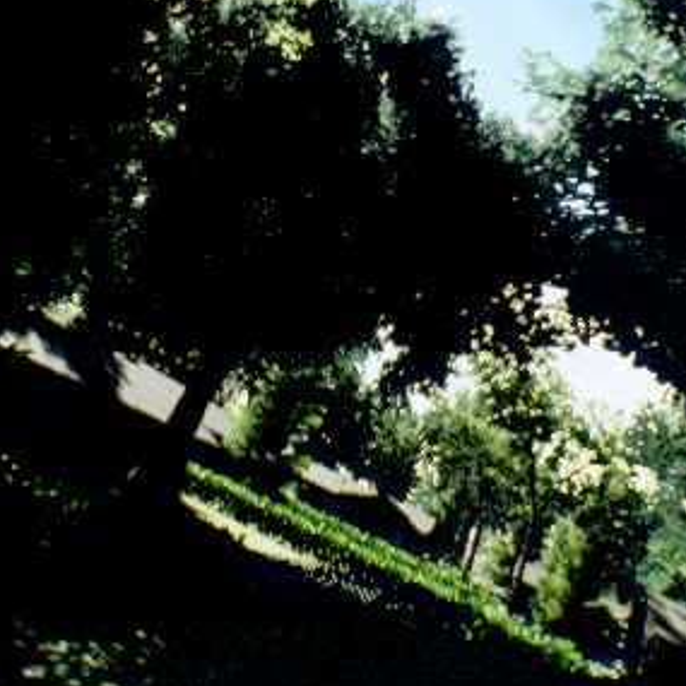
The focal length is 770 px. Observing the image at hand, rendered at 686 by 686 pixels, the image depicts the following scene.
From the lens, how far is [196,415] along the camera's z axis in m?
38.6

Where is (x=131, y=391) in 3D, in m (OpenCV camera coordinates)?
(-11.74, 2.24, 44.12)

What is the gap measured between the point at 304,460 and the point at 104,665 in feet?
194

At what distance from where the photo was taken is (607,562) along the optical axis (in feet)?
231

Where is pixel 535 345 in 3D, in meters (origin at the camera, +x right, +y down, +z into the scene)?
(8.25, -0.20, 33.47)

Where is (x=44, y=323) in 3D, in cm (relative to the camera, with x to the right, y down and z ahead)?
(-1581, -137, 4141)

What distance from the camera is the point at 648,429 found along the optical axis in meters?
47.4

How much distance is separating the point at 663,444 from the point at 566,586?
2831cm

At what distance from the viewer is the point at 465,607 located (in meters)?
33.5

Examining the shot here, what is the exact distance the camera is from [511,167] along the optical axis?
3297cm

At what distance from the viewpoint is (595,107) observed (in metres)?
27.8

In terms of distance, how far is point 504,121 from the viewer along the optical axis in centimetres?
3351

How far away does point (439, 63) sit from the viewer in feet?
111

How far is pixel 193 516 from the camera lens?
2233 cm
